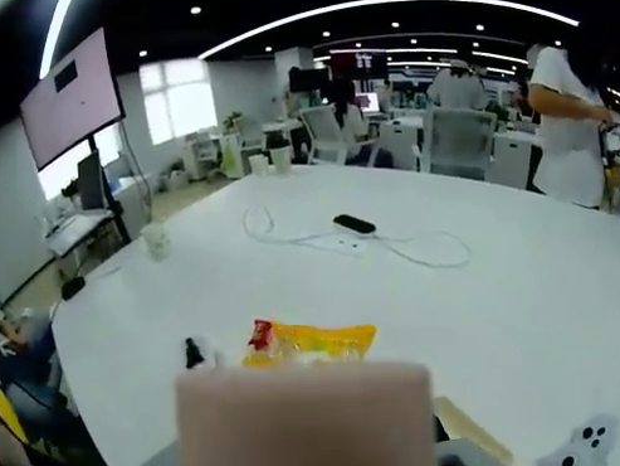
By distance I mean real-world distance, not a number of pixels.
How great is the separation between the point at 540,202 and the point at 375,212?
616 millimetres

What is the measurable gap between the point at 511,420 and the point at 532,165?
2902 mm

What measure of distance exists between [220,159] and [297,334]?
14.996ft

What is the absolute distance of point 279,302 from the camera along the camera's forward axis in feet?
1.435

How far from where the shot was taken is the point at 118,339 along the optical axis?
38.6 centimetres

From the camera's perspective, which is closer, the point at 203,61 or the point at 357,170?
the point at 357,170

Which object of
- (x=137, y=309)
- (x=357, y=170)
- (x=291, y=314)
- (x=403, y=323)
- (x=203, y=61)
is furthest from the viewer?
(x=203, y=61)

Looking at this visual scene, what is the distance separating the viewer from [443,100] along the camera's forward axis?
1.822m

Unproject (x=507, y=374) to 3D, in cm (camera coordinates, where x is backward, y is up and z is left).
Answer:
(-23.7, -17.9, -25.5)

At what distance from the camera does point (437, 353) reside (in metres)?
0.299

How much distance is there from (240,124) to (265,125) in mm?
396

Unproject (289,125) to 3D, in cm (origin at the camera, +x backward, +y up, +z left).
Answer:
(-364.8, 156.7, 30.5)

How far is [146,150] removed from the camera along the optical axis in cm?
408.3

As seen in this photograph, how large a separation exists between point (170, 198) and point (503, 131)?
4.722 m

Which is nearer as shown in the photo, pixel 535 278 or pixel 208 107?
pixel 535 278

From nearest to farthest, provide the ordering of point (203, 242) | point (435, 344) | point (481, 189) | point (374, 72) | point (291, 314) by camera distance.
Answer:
1. point (435, 344)
2. point (291, 314)
3. point (203, 242)
4. point (481, 189)
5. point (374, 72)

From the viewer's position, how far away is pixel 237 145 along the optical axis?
382.0 cm

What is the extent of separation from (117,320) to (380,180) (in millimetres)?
907

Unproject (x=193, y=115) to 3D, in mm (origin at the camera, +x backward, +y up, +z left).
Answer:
(-4701, 2433, 2401)

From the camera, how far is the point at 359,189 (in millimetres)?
870

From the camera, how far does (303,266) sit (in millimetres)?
522

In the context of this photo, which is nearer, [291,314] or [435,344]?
[435,344]

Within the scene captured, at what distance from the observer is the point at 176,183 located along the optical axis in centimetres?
434.3
